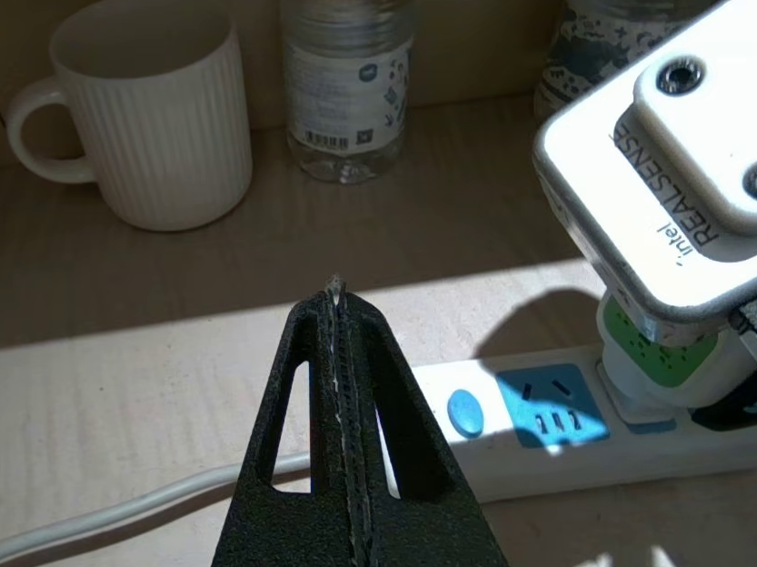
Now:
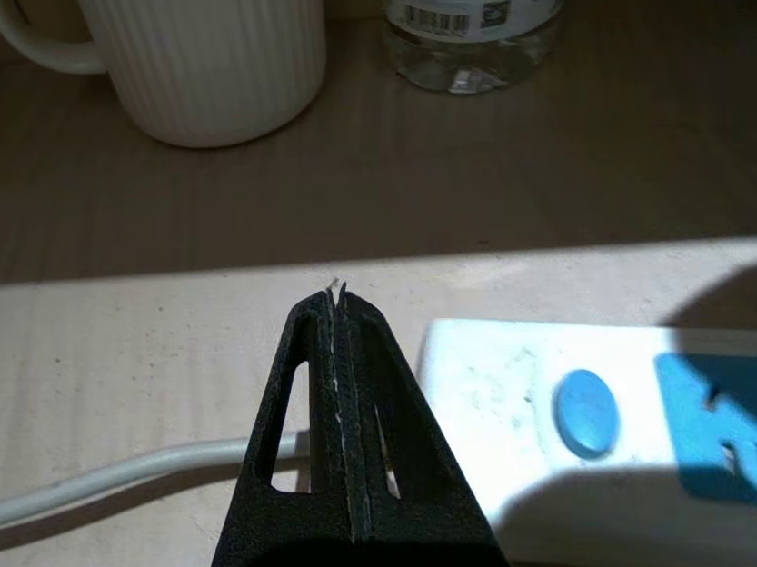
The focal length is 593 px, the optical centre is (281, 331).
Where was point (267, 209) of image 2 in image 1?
[229, 272]
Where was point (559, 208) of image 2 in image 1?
[418, 258]
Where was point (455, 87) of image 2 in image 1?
[343, 179]
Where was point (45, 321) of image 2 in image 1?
[85, 364]
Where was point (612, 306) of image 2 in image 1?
[454, 316]
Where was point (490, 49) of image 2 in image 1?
[363, 156]
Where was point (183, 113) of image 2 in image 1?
[160, 208]
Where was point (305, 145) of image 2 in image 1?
[247, 225]
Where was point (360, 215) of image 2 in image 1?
[294, 272]
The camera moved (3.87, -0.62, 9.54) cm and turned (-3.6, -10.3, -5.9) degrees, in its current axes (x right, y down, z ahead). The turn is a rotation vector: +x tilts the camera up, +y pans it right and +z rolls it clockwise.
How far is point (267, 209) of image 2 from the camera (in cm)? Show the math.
Same point in image 1: (229, 272)
Lens distortion: small
Without the rotation = (229, 272) rotated by (3.6, 10.3, 5.9) degrees = (344, 234)
Parallax in x = 344 - 267 = 77 px
Pixels from centre = 344 - 281 = 63 px
Depth = (focal length * move right - pixels from centre * move ahead) / parallax = (593 * 3.87 - 63 * 9.54) / 77 = (2294.91 - 601.02) / 77 = 1693.89 / 77 = 22.0 cm
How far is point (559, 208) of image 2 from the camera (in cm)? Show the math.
Same point in image 1: (418, 258)
Lens distortion: small
Without the rotation = (418, 258) rotated by (3.6, 10.3, 5.9) degrees = (548, 235)
Parallax in y = 235 - 208 = 27 px
Pixels from centre = 235 - 331 = -96 px
Depth = (focal length * move down - pixels from centre * move ahead) / parallax = (593 * (-0.62) - (-96) * 9.54) / 27 = (-367.66 - (-915.84)) / 27 = 548.18 / 27 = 20.3 cm
